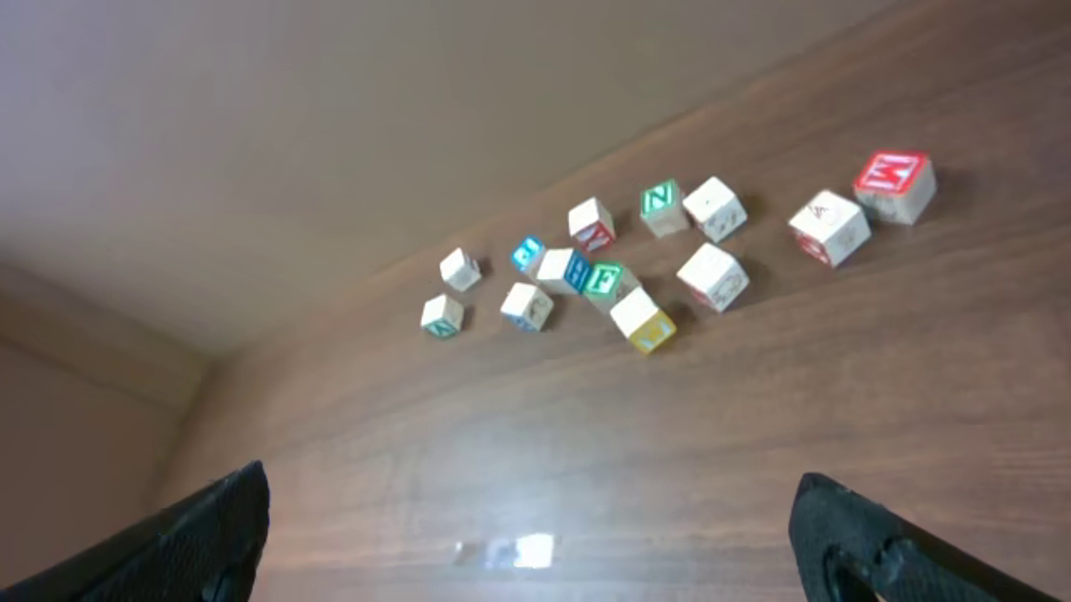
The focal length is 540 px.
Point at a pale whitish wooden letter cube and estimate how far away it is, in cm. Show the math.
Location: (830, 226)
Endpoints: (808, 202), (852, 251)
Apparent size = √((852 - 808)² + (251 - 202)²) = 66 px
Real size ≈ 4.0 cm
Depth = focal length × real size / apparent size = 540 × 4.0 / 66 = 32.7 cm
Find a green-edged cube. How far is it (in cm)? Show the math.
Location: (611, 283)
Endpoints: (590, 300), (623, 267)
Apparent size = √((623 - 590)² + (300 - 267)²) = 47 px
Real size ≈ 3.6 cm
Depth = focal length × real size / apparent size = 540 × 3.6 / 47 = 41.4 cm
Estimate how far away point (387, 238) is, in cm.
70.7
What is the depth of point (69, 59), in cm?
52.9
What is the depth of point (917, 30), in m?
0.40
